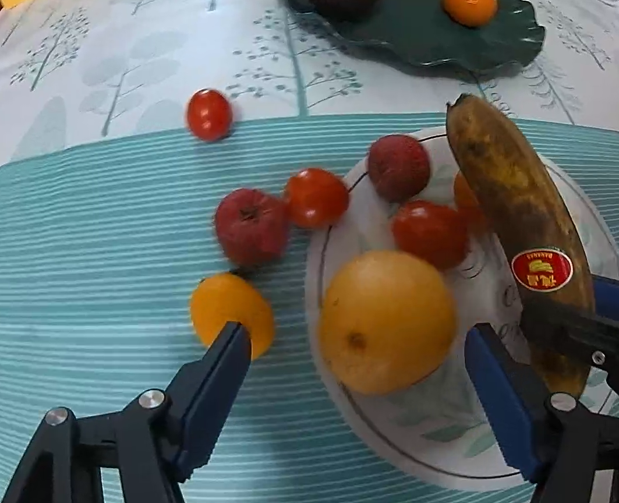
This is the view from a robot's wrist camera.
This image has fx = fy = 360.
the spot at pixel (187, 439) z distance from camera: 2.8 inches
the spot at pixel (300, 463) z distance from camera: 5.3 inches
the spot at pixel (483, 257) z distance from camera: 6.6 inches
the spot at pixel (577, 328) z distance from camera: 3.9 inches
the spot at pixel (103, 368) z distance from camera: 5.7 inches
